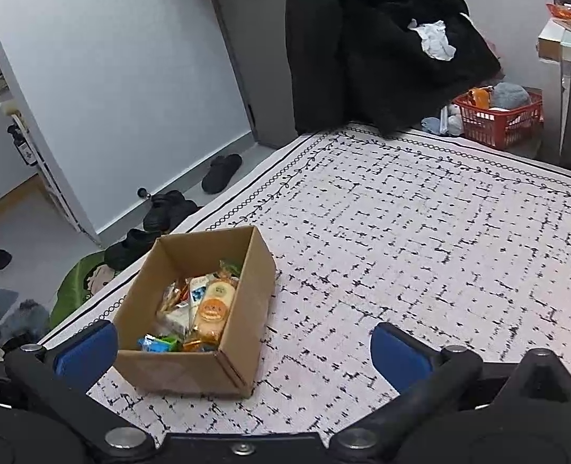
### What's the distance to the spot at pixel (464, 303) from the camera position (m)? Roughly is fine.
0.42

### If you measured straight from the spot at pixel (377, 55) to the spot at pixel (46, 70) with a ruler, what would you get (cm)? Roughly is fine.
111

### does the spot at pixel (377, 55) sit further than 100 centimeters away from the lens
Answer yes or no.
No.

